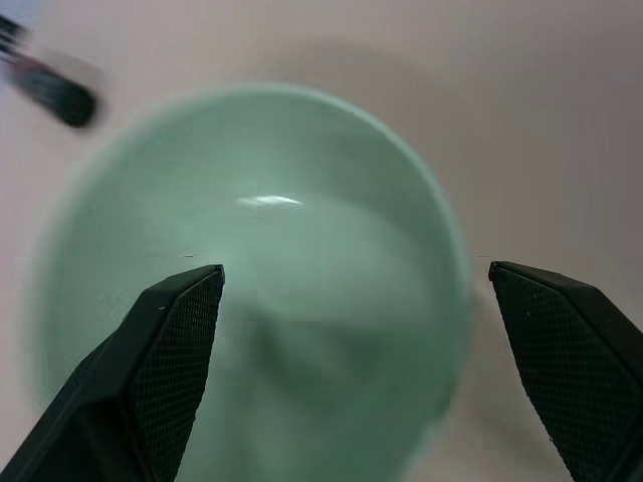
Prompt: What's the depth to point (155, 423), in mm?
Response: 63

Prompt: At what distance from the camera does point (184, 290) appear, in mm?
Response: 79

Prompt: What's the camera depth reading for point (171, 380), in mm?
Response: 68

